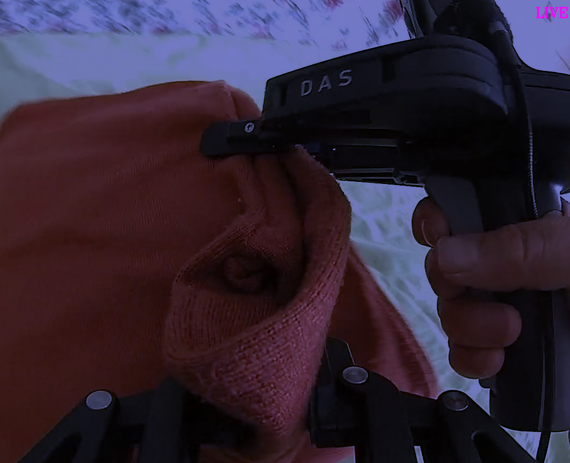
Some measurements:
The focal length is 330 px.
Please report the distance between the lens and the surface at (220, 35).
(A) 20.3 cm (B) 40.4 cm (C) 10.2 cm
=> B
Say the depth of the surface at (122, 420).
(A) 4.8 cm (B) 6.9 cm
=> B
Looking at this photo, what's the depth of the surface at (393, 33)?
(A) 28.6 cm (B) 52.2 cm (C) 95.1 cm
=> B
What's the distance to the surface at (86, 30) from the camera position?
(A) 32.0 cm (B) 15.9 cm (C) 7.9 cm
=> A
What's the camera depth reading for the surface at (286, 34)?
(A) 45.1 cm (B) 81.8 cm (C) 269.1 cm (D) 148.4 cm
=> A
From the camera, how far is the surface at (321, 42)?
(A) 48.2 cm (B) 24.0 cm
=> A
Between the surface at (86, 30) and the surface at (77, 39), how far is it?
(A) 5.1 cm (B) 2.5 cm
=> B
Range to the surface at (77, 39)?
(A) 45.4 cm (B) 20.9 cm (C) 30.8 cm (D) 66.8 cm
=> C
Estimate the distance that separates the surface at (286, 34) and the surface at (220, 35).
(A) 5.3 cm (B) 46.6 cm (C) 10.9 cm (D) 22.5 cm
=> C
